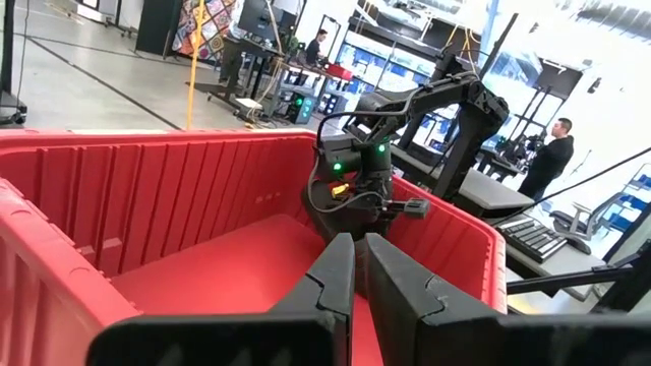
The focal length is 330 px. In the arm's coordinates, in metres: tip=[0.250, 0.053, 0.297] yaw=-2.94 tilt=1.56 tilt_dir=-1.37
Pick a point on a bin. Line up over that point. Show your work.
Bin: pixel (157, 225)
Where the gripper would land: below the picture
Offset right in the picture ≈ -0.162 m
Offset up in the picture ≈ 0.287 m
Picture right, in the arm's axes = (cos(yaw), sin(yaw)) = (cos(-2.94), sin(-2.94)) = (-0.980, -0.200)
Picture up, in the arm's axes = (-sin(yaw), cos(yaw)) = (0.200, -0.980)
Move = offset right * picture right + offset up * picture up = -0.162 * (-0.980, -0.200) + 0.287 * (0.200, -0.980) = (0.216, -0.249) m
New position = tip + move = (0.250, 0.053) + (0.216, -0.249) = (0.466, -0.196) m
Length of the move = sqrt(0.216^2 + (-0.249)^2) = 0.330 m
Lined up already (within 0.02 m)? 0.330 >= 0.02, so no
